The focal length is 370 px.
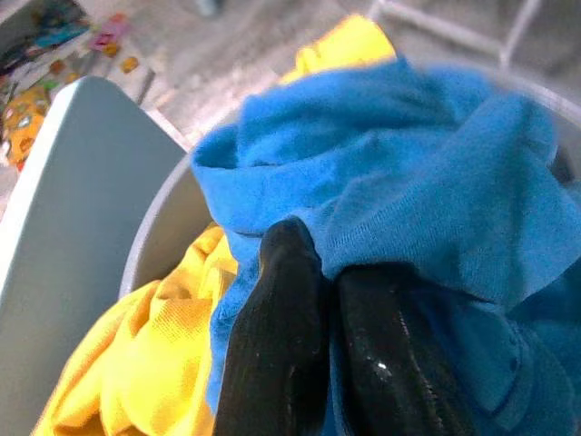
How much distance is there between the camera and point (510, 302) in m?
0.09

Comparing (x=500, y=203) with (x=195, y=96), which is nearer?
(x=500, y=203)

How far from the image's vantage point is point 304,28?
1315 mm

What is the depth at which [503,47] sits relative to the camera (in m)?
0.88

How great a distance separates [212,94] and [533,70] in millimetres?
987

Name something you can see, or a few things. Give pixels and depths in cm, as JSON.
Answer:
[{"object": "blue garment", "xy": [435, 183], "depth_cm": 7.8}]

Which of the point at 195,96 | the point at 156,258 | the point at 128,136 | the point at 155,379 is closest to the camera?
the point at 155,379

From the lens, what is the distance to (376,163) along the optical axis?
0.441 feet

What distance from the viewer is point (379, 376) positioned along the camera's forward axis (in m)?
0.06

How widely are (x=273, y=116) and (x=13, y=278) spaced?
0.21 metres

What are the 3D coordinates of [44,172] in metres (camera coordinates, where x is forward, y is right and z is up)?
(0.286, -0.194, 0.037)

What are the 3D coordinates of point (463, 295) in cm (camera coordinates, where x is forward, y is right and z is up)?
(8.0, 3.8, -1.7)

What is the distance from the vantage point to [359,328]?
63 mm

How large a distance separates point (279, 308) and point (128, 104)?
395mm

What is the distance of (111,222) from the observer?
0.33 meters

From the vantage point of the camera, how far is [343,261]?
0.235ft

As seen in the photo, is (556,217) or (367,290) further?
(556,217)

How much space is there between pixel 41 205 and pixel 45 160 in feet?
0.14
